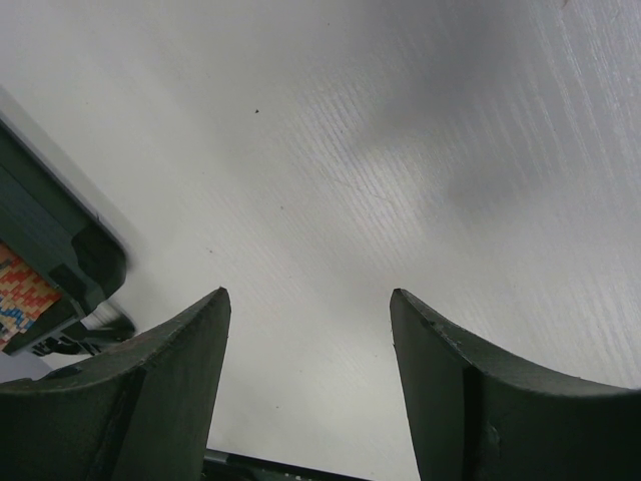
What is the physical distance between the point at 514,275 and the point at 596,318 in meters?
0.036

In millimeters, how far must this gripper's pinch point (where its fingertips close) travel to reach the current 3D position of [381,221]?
51

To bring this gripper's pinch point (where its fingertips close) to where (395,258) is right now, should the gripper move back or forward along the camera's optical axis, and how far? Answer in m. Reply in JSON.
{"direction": "forward", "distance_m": 0.037}

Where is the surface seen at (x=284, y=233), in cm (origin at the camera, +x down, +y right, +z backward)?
(-0.5, -1.9, -20.9)

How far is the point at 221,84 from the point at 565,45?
0.416ft

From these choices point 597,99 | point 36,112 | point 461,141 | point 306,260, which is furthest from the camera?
point 36,112

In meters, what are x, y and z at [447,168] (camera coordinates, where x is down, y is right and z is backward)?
(-0.028, 0.048, -0.148)

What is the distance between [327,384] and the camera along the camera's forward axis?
0.945 ft

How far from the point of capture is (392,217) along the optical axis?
0.566ft

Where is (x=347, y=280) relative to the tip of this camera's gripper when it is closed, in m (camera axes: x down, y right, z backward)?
(-0.001, 0.018, -0.061)

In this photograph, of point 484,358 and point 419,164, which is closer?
point 484,358

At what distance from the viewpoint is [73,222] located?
0.273 metres

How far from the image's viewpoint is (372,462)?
0.339 meters

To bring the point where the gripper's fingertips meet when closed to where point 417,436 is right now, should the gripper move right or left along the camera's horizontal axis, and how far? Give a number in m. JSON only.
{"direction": "right", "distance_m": 0.031}

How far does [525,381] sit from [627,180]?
94mm

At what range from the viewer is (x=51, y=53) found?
202 mm

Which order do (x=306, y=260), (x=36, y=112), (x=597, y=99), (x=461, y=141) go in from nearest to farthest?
1. (x=597, y=99)
2. (x=461, y=141)
3. (x=306, y=260)
4. (x=36, y=112)

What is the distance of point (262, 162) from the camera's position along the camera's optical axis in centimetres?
18.5

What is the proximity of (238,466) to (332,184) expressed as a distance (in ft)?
1.569

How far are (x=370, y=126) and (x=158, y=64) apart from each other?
10.2cm

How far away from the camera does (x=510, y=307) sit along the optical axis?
0.174 meters

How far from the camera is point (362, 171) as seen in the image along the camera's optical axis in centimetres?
16.5

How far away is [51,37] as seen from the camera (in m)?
0.195

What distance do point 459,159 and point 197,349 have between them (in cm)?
11.0

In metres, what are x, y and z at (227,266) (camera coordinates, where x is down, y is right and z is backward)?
(0.014, -0.059, -0.250)

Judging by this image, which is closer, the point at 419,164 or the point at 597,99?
the point at 597,99

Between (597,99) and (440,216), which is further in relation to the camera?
(440,216)
